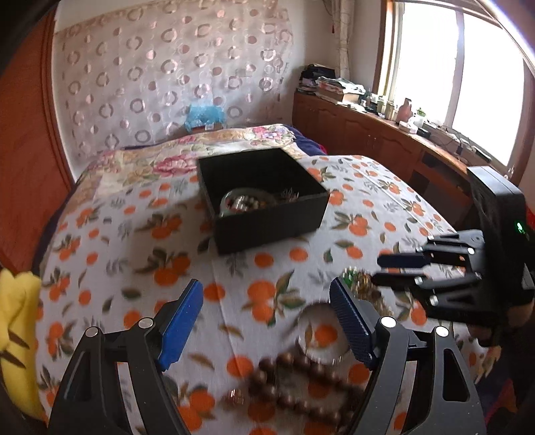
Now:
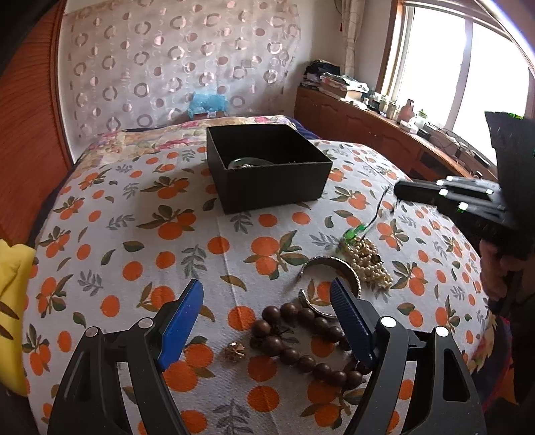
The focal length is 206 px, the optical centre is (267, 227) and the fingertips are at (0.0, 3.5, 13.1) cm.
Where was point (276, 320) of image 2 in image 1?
[273, 369]
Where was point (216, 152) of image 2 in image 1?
[206, 193]
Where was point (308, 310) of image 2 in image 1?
[304, 358]
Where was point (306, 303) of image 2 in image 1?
[303, 352]
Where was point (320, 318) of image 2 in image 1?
[315, 366]
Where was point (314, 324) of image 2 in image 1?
[310, 371]
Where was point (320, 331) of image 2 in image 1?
[315, 377]
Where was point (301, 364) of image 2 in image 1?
[297, 407]
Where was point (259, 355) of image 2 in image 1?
[258, 400]
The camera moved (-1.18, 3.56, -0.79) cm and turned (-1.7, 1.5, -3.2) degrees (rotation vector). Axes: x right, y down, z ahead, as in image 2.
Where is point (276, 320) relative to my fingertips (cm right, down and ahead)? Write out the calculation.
Same point in image 1: (273, 369)
Lens distortion: too large to triangulate
Depth by eye ≈ 13.9 cm
Right of the camera ≈ 0.7 cm
Down from the camera ≈ 6.7 cm
From the fingertips = (right, down, depth) − fingertips = (0.7, 6.7, 13.9) − (0.0, 3.5, 13.1) = (0.7, 3.2, 0.8) cm
Is that point where the fingertips would close? no
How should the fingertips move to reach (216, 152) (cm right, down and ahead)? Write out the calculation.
Same point in image 1: (206, 193)
Lens distortion: too large to triangulate
Depth by eye ≈ 20.5 cm
Right of the camera ≈ -5.4 cm
Down from the camera ≈ -8.0 cm
From the fingertips = (right, down, depth) − fingertips = (-5.4, -8.0, 20.5) − (0.0, 3.5, 13.1) = (-5.4, -11.5, 7.4) cm
Is that point where the fingertips would close? no
